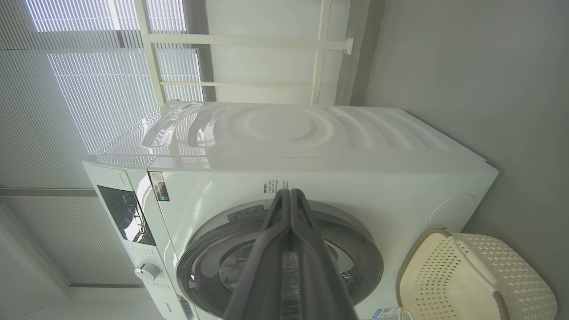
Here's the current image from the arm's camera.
<question>Which of the two, the point at 338,228 or the point at 262,36, is further from the camera? Answer in a sentence.</question>
<answer>Of the point at 338,228 and the point at 262,36, the camera is farther from the point at 262,36.</answer>
<question>Tell me the distance from the viewpoint to the point at 72,66. Give it in millimeters. A rough figure will do. Answer in a sentence.</question>
<answer>The camera is separated from the point at 72,66 by 1185 millimeters.</answer>
<question>Looking at this photo, what's the depth of the point at 350,221? Give it in millimeters. A rough figure will do. Answer in a sentence.</question>
<answer>The point at 350,221 has a depth from the camera of 439 millimeters.</answer>
<question>How far from the camera would you say the point at 196,227 is? Give it in millimeters. A rough figure will do. Answer in a sentence.</question>
<answer>The estimated depth of the point at 196,227 from the camera is 457 millimeters.</answer>
<question>depth from camera for the point at 491,262
Give it in millimeters. A rough figure will do. Answer in a sentence.</question>
<answer>The z-distance from the camera to the point at 491,262 is 367 millimeters.</answer>
